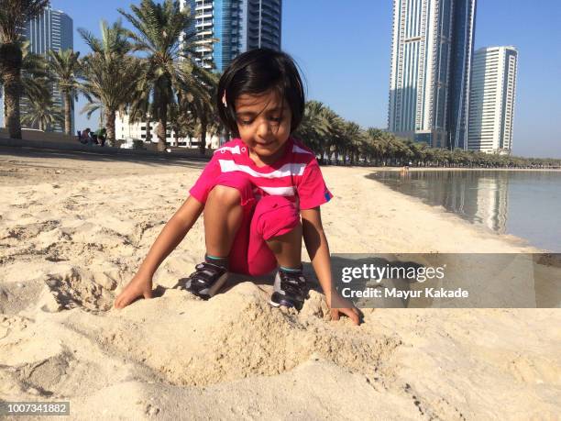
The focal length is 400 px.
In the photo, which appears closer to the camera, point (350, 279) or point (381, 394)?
point (381, 394)

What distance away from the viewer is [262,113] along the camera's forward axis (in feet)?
4.95

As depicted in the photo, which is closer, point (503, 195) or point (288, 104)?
point (288, 104)

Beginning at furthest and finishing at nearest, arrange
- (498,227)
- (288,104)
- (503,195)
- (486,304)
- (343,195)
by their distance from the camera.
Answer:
(503,195), (343,195), (498,227), (486,304), (288,104)

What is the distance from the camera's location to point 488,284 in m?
2.44

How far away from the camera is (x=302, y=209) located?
1.72 m

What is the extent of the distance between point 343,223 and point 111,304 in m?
2.82

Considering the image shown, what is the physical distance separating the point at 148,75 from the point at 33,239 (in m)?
17.9

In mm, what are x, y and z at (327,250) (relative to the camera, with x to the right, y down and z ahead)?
(205, 175, 1729)

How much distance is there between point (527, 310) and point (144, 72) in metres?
19.1

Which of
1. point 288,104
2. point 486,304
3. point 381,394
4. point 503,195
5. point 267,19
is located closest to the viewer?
point 381,394

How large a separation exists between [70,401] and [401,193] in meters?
10.2

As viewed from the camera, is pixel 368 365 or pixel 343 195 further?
pixel 343 195

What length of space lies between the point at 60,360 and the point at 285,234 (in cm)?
85

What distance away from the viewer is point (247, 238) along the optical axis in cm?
174

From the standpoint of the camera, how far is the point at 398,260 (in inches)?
111

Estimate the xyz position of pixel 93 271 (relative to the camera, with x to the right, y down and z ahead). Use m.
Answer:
(-0.91, 0.30, 1.95)

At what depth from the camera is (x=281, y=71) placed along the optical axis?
1.50 metres

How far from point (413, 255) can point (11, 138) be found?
1387cm

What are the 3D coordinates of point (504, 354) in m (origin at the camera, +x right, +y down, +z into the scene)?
(0.82, 0.52, 1.45)

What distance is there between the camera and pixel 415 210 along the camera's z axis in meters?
6.29

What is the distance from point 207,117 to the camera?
71.1ft

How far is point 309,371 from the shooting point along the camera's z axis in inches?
47.1
